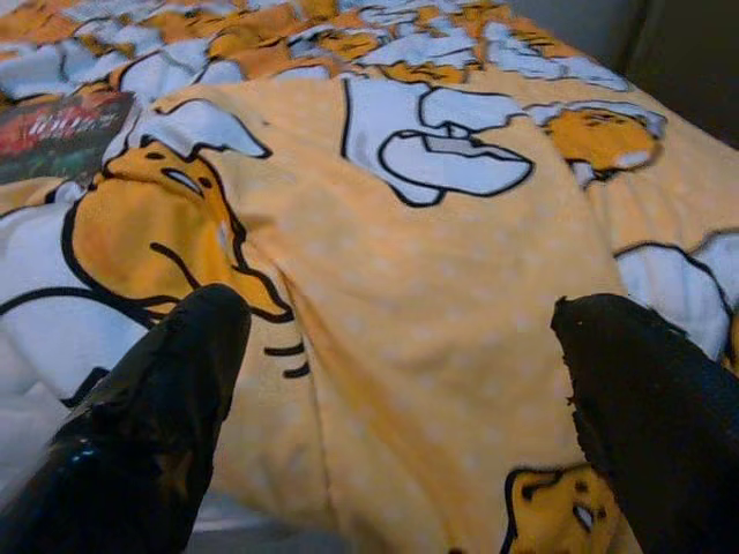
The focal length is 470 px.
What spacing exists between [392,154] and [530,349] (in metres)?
0.20

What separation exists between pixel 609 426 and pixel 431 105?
16.75 inches

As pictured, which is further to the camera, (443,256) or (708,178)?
(708,178)

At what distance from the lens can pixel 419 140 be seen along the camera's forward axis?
0.42 m

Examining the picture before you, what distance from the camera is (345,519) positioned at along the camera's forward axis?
0.27 m

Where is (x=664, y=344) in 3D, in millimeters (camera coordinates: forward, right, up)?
(74, 47, -11)

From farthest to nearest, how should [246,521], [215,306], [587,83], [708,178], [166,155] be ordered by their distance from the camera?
1. [587,83]
2. [708,178]
3. [166,155]
4. [246,521]
5. [215,306]

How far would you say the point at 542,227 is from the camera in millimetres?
346

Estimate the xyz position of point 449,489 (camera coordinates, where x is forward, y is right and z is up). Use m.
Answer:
(0.282, 0.050, -0.132)

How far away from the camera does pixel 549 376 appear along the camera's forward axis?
30.1 cm

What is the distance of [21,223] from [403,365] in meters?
0.24

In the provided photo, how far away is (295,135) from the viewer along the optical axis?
0.40 m

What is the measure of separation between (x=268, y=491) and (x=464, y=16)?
83.5 centimetres

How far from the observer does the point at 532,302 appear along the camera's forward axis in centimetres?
31.0

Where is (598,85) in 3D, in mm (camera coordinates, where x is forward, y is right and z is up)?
(595, 296, 239)

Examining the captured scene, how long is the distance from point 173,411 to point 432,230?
0.907 feet

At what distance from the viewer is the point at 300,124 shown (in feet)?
1.41

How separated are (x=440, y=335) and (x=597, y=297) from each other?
0.20m

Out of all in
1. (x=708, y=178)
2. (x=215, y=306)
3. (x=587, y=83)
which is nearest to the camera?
(x=215, y=306)

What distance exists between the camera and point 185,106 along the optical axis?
379 mm

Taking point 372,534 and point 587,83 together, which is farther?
point 587,83

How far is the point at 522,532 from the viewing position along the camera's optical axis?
294 mm

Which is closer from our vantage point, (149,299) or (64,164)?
(149,299)
